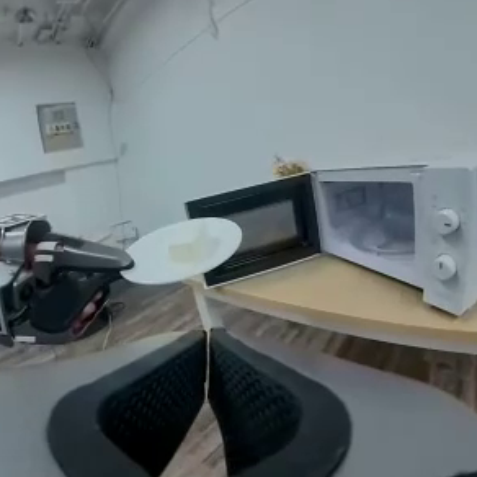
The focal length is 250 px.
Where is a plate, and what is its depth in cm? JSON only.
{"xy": [185, 250], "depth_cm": 27.1}
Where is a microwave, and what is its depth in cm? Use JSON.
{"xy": [422, 222], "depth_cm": 35.4}
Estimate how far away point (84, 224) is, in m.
2.592
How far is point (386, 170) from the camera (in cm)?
40.8
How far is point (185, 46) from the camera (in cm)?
177.0
